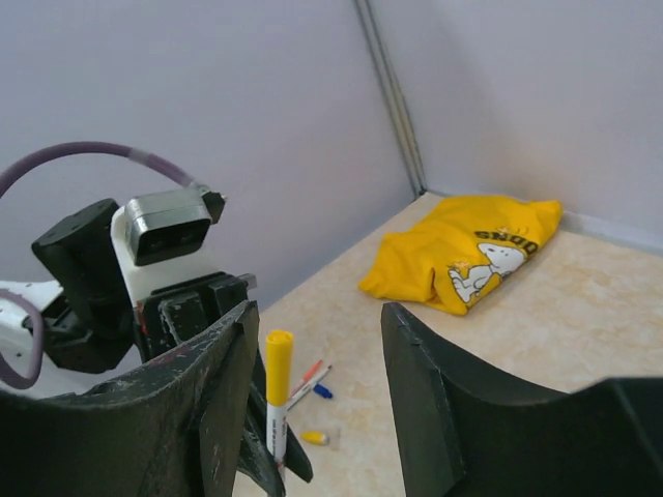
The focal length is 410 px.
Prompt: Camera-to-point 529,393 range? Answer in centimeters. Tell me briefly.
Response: Depth: 6.7 centimeters.

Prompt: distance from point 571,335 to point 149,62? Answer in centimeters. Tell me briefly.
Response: Best guess: 77.9 centimeters.

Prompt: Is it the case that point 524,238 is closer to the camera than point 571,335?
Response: no

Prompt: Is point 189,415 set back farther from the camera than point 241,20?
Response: no

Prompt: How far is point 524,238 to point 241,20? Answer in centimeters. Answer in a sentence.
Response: I'd say 63.3 centimeters.

